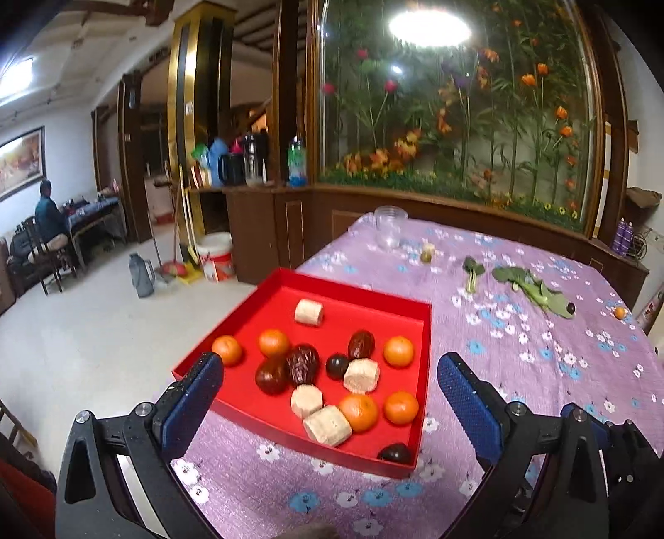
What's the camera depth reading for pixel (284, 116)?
1.39 m

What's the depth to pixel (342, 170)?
1.45 m

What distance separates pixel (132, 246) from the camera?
2.67 m

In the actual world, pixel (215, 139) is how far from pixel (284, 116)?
0.53 m

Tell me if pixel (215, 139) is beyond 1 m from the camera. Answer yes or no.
Yes

